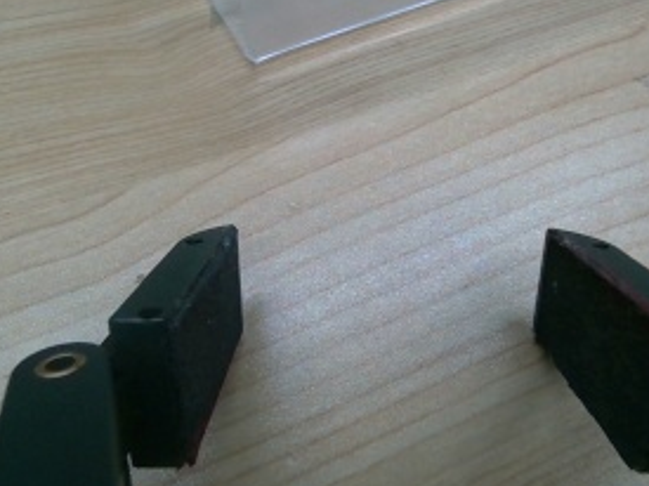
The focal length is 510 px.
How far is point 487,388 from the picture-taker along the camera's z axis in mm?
100

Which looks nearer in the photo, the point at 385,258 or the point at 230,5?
the point at 385,258

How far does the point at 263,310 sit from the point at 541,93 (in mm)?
96

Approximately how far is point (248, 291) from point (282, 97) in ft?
0.188

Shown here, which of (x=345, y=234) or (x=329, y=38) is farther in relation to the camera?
(x=329, y=38)

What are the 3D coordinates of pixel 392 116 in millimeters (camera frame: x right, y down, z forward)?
(18, -34, 134)

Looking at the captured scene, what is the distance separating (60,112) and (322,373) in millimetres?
100

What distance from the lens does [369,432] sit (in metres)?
0.097

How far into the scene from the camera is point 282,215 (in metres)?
0.121

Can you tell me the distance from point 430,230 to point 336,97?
4.7 cm

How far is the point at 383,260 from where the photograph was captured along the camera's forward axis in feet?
0.374

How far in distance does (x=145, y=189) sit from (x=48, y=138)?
0.108 ft

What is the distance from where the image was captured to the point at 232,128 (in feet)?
0.440

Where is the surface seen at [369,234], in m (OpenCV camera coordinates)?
(0.010, -0.002, 0.118)

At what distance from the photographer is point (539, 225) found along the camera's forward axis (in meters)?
0.117

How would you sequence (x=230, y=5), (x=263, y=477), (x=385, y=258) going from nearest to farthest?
(x=263, y=477) → (x=385, y=258) → (x=230, y=5)

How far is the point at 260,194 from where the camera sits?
124mm

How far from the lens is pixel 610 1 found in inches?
6.13

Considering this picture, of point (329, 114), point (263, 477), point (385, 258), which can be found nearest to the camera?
point (263, 477)

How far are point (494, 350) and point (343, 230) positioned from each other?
1.66 inches

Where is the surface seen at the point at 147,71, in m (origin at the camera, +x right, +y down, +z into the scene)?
(-0.050, -0.049, 0.145)

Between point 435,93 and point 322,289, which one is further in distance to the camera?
point 435,93

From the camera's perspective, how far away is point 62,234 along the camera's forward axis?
0.394ft
